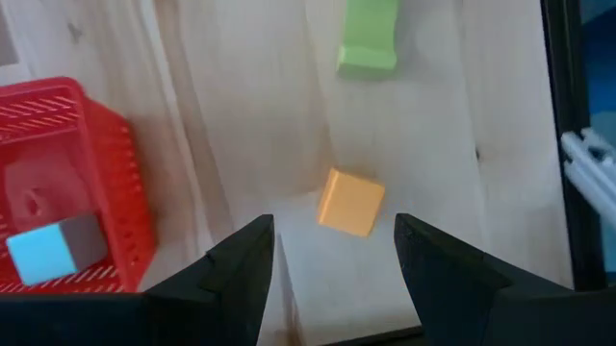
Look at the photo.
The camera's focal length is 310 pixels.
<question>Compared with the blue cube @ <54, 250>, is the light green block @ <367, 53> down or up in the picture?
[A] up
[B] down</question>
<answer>[A]</answer>
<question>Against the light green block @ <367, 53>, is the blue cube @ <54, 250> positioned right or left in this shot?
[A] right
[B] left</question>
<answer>[B]</answer>
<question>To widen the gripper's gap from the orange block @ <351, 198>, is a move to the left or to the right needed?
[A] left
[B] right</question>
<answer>[A]</answer>
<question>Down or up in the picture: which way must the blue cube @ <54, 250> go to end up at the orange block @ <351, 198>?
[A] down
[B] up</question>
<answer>[B]</answer>
